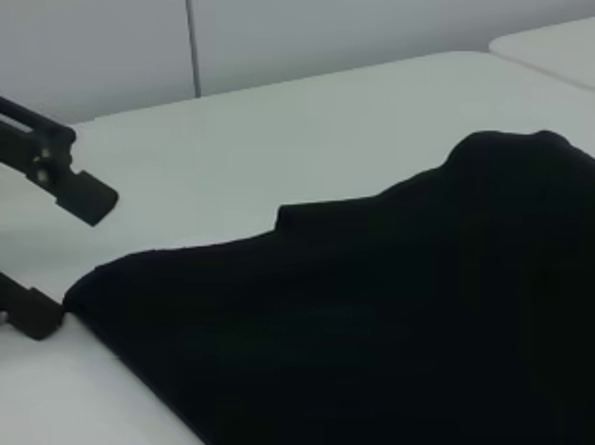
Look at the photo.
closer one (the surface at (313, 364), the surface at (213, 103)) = The surface at (313, 364)
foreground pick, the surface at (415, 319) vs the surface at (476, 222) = The surface at (415, 319)
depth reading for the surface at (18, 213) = 23.4 in
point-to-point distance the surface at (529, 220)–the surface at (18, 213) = 10.2 in
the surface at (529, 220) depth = 20.7 in
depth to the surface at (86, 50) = 29.2 in
